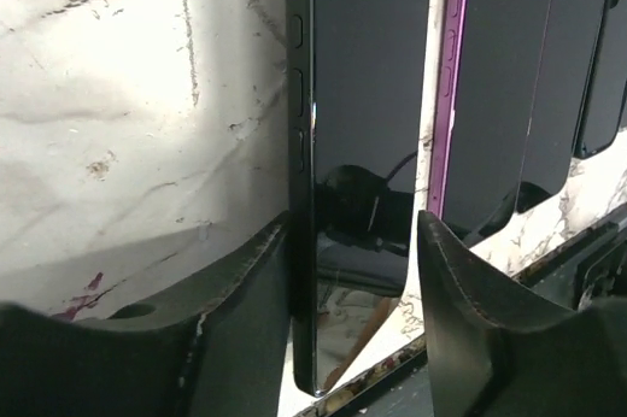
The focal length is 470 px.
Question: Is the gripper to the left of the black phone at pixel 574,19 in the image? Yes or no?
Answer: Yes.

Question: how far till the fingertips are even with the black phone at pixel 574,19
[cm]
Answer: 13.6 centimeters.

